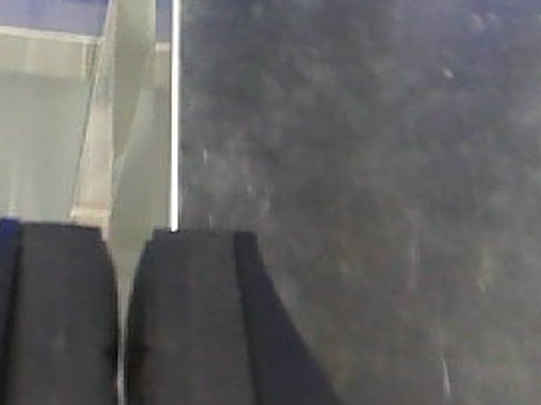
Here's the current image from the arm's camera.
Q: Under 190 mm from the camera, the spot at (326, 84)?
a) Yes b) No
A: b
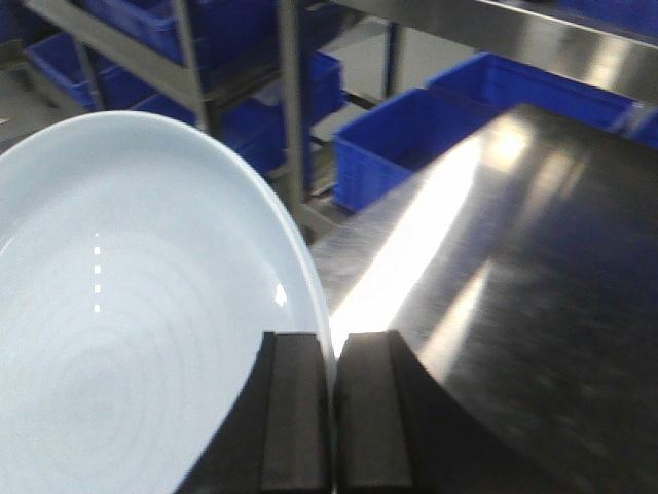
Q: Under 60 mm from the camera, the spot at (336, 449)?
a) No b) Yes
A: a
